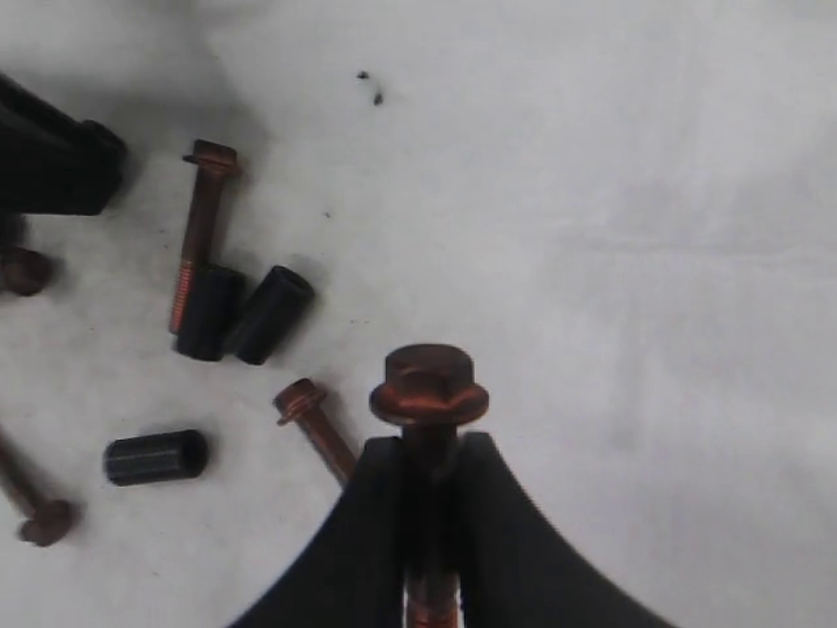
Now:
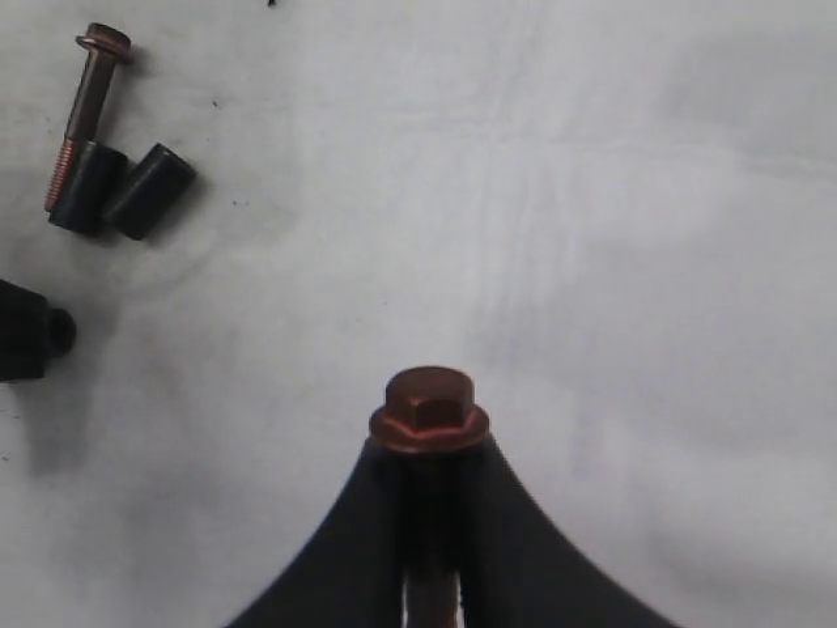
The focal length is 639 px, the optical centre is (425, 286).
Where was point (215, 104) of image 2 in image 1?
[327, 215]
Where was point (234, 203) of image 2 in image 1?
[353, 326]
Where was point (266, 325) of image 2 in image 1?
hidden
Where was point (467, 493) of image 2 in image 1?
on the gripper
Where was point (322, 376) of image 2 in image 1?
hidden
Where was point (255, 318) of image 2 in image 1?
hidden
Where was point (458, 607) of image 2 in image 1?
moved
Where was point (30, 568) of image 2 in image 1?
out of view
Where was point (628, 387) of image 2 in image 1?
out of view
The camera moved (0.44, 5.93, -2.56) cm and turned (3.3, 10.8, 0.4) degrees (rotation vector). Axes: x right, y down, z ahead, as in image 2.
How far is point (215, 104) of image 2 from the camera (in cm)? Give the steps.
Same point in image 1: (327, 215)
Lens distortion: small
Without the rotation = (327, 215) rotated by (-3.3, -10.8, -0.4) degrees = (199, 251)
Disparity in y = 251 − 104 = 147 px
Pixels from centre = 251 − 286 = -35 px
Depth = (focal length × move down − pixels from centre × move ahead) ÷ disparity = (639 × 5.93 − (-35) × (-2.56)) ÷ 147 = (3789.27 − 89.6) ÷ 147 = 3699.67 ÷ 147 = 25.2 cm
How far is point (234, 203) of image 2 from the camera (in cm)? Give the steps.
Same point in image 1: (353, 326)
Lens distortion: small
Without the rotation = (353, 326) rotated by (-3.3, -10.8, -0.4) degrees = (226, 367)
Disparity in y = 367 − 203 = 164 px
Pixels from centre = 367 − 286 = 81 px
Depth = (focal length × move down − pixels from centre × move ahead) ÷ disparity = (639 × 5.93 − 81 × (-2.56)) ÷ 164 = (3789.27 − (-207.36)) ÷ 164 = 3996.63 ÷ 164 = 24.4 cm
